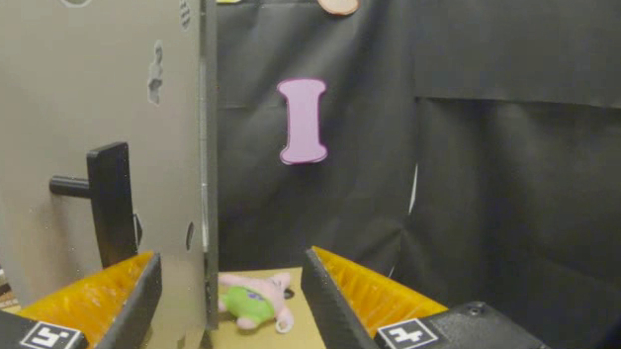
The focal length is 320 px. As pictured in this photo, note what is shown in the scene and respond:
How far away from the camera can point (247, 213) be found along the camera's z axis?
1085mm

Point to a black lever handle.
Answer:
[108, 201]

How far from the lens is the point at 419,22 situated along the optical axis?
1020 millimetres

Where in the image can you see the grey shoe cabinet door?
(93, 96)

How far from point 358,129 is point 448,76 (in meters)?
0.38

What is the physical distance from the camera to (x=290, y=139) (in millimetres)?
1042

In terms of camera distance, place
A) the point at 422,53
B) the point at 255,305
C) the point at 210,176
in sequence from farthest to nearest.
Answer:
1. the point at 422,53
2. the point at 255,305
3. the point at 210,176

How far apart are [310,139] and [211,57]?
67.4 centimetres

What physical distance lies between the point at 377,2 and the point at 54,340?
127.6 centimetres

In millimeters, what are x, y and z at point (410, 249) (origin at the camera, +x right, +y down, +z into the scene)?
(414, 344, 1231)

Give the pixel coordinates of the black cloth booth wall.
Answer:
(518, 118)

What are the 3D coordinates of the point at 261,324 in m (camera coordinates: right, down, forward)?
(-0.094, 0.435, 0.730)

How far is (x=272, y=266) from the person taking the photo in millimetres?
1187

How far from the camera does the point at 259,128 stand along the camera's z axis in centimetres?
101.5

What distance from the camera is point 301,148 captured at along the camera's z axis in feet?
3.48

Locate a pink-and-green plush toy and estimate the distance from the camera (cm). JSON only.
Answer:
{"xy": [254, 303], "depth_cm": 69.9}

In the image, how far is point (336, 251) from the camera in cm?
124.3

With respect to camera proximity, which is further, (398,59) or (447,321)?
(398,59)

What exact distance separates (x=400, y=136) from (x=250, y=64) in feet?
2.01

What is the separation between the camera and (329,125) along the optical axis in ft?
3.55

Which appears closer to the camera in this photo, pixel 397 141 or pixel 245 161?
pixel 245 161
